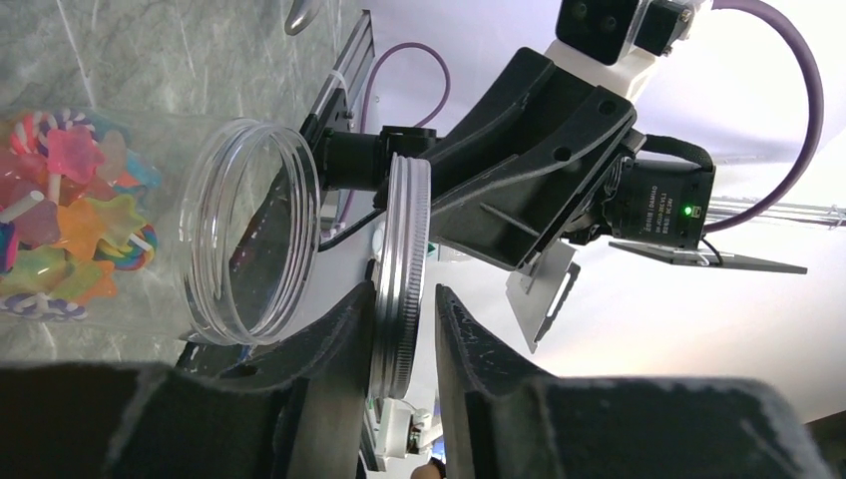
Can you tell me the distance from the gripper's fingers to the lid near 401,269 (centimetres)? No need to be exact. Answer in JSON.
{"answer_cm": 3}

